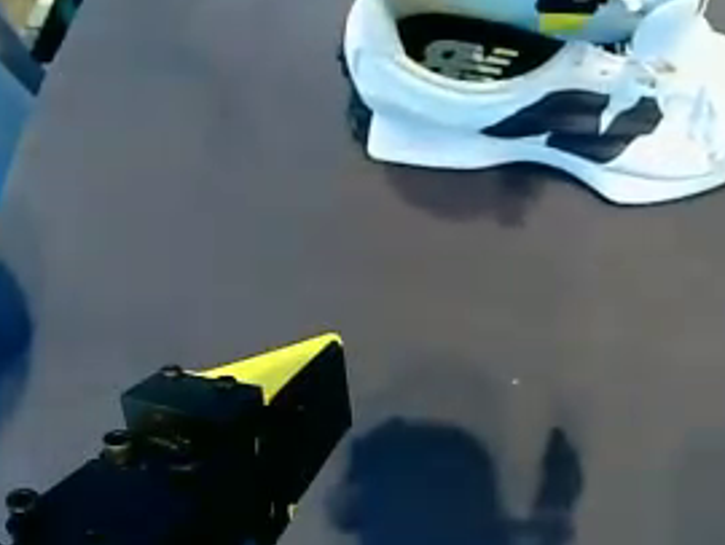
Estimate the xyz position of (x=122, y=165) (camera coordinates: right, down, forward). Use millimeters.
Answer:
(-178, -64, 380)

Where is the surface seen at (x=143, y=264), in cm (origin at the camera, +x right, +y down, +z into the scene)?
(-14.8, 0.2, 36.2)

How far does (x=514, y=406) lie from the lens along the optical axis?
0.310 meters

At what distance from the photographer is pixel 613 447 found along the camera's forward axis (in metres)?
0.295

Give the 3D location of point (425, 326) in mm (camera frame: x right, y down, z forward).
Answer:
(35, 31, 327)

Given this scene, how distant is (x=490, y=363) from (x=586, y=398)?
59mm

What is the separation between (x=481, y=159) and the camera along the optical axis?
33.3 centimetres

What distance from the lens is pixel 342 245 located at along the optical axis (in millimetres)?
345

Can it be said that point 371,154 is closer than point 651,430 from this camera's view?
No

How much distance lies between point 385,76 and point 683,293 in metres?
0.218

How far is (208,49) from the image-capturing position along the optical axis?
1.283ft

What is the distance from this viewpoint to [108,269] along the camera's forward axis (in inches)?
14.37

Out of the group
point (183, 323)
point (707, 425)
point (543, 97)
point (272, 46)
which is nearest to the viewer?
point (543, 97)

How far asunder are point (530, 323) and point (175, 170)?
0.250 metres

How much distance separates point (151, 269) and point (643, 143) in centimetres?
31.7

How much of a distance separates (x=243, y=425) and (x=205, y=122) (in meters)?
0.329

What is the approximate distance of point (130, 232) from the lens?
14.50 inches

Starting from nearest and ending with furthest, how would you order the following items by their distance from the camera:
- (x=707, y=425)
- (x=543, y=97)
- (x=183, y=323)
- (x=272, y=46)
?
(x=543, y=97) < (x=707, y=425) < (x=183, y=323) < (x=272, y=46)

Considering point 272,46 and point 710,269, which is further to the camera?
point 272,46

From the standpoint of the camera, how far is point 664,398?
0.968ft

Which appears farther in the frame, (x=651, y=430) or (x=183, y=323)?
(x=183, y=323)

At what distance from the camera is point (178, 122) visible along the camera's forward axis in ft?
1.249

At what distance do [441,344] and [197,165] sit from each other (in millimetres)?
197
